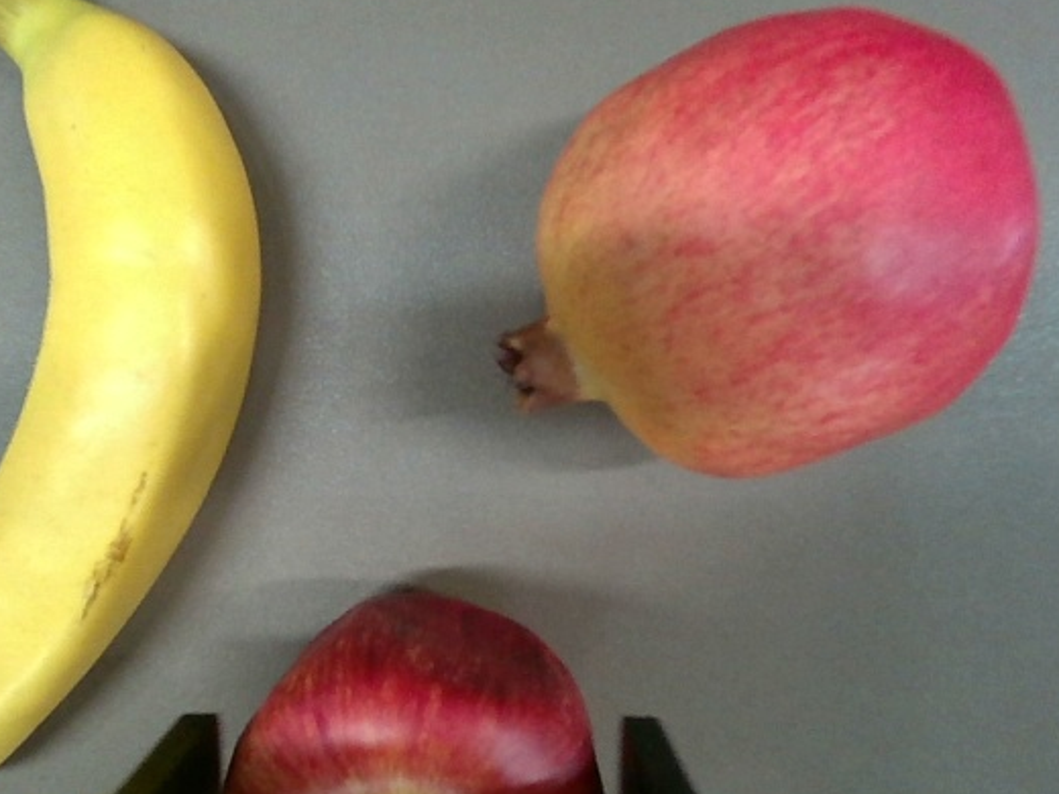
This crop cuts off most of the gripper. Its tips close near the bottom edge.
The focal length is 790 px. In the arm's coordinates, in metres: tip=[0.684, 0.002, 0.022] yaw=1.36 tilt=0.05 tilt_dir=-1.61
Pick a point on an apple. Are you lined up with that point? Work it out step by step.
Apple: pixel (414, 786)
Where the gripper would land: (419, 769)
Gap right in the picture ≈ 0.004 m
Gap up in the picture ≈ 0.016 m, after correcting for the viewing angle (in raw pixels, the point is below the landing spot)
Picture right, in the arm's axes = (cos(yaw), sin(yaw)) = (cos(1.36), sin(1.36)) = (0.209, 0.978)
Picture up, in the arm's axes = (-sin(yaw), cos(yaw)) = (-0.978, 0.209)
Move = gap right × picture right + gap up × picture up = 0.004 × (0.209, 0.978) + 0.016 × (-0.978, 0.209) = (-0.015, 0.007) m
Goal = tip + move = (0.684, 0.002) + (-0.015, 0.007) = (0.669, 0.009) m
Distance to move = √((-0.015)² + 0.007²) = 0.017 m
Lined up (within 0.02 m)? 0.017 < 0.02, so yes
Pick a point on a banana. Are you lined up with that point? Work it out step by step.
Banana: pixel (98, 487)
Where the gripper would land: (419, 769)
Gap right in the picture ≈ -0.057 m
Gap up in the picture ≈ 0.061 m
Picture right, in the arm's axes = (cos(yaw), sin(yaw)) = (cos(1.36), sin(1.36)) = (0.209, 0.978)
Picture up, in the arm's axes = (-sin(yaw), cos(yaw)) = (-0.978, 0.209)
Move = gap right × picture right + gap up × picture up = -0.057 × (0.209, 0.978) + 0.061 × (-0.978, 0.209) = (-0.072, -0.043) m
Goal = tip + move = (0.684, 0.002) + (-0.072, -0.043) = (0.612, -0.041) m
Distance to move = √((-0.072)² + (-0.043)²) = 0.084 m
Lined up (within 0.02 m)? 0.084 ≥ 0.02, so no
